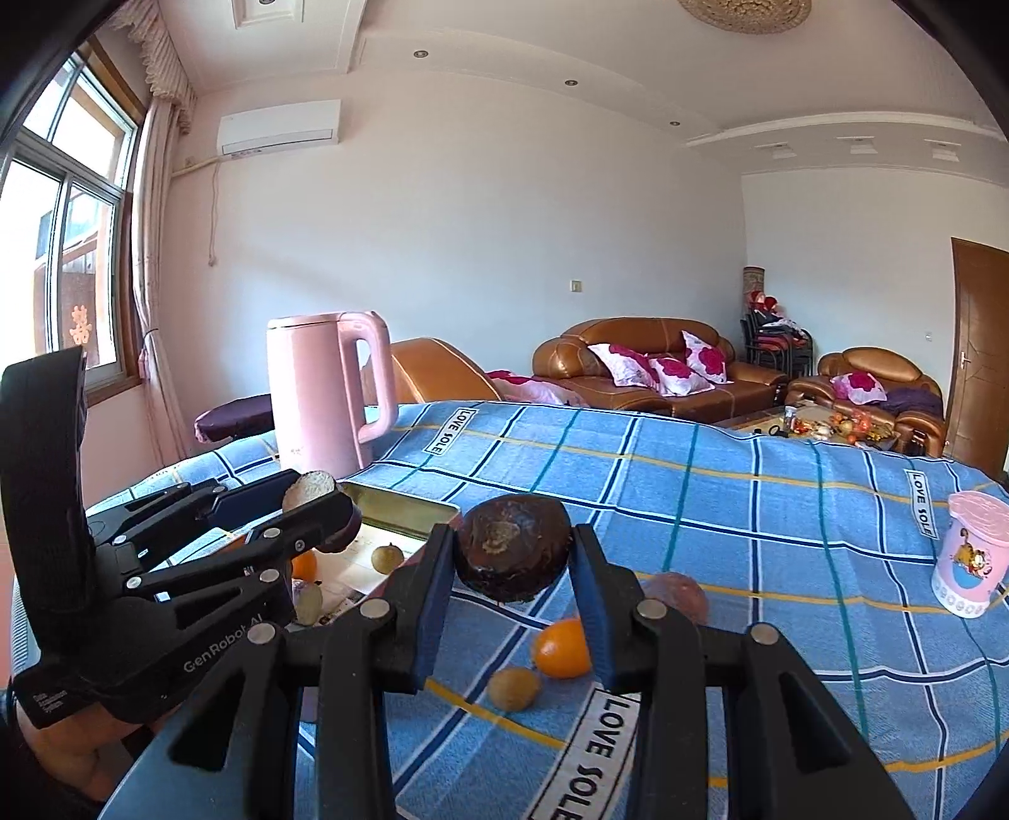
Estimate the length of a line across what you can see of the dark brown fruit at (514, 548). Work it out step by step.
Actual size ≈ 3.2 cm
Opposite edges: (457, 548), (569, 548)
Size in the image = 569 − 457 = 112 px
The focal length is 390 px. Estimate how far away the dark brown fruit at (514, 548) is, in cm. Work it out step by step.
Depth = focal length × actual size ÷ size in the image = 390 × 3.2 ÷ 112 = 11.1 cm
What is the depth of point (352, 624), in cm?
6.8
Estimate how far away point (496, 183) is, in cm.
228.5
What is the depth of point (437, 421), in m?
0.554
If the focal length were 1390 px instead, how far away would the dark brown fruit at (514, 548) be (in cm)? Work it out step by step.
Depth = focal length × actual size ÷ size in the image = 1390 × 3.2 ÷ 112 = 39.7 cm
